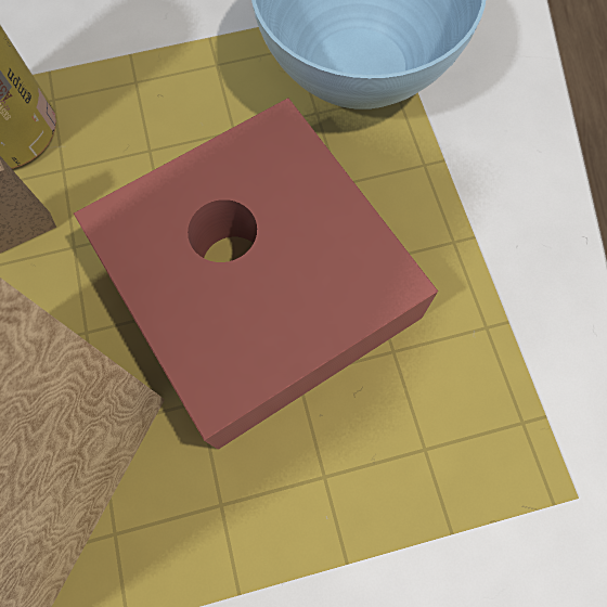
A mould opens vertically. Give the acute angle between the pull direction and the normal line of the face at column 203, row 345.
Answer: 0°.
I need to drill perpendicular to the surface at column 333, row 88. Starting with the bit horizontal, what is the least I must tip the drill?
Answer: 13°.
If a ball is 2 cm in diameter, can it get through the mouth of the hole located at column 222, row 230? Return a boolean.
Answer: True
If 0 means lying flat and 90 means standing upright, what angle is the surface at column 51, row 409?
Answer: 90°.
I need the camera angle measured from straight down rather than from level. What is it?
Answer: 19°.
